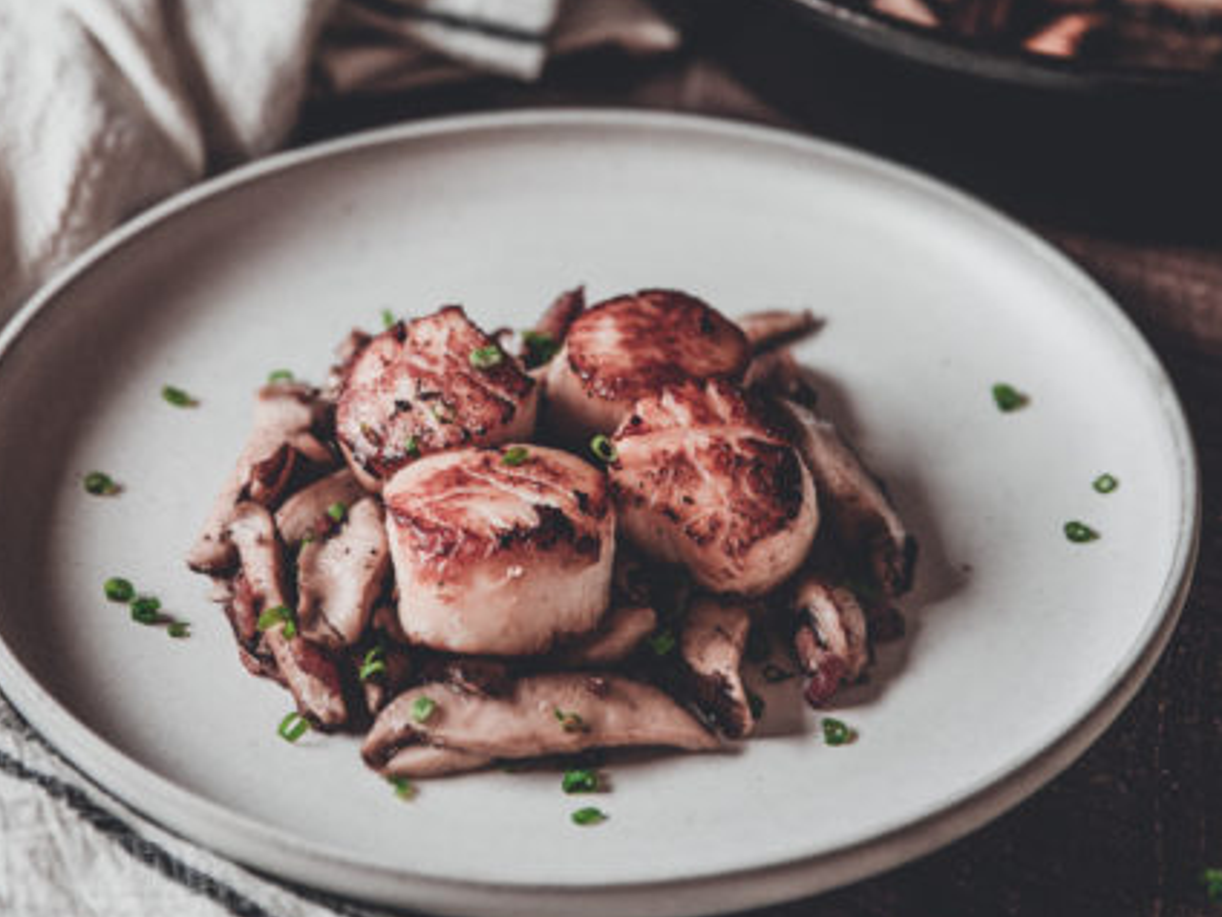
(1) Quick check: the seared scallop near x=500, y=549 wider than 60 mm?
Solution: nope
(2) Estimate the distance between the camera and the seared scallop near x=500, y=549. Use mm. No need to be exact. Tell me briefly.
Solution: I'd say 633 mm.
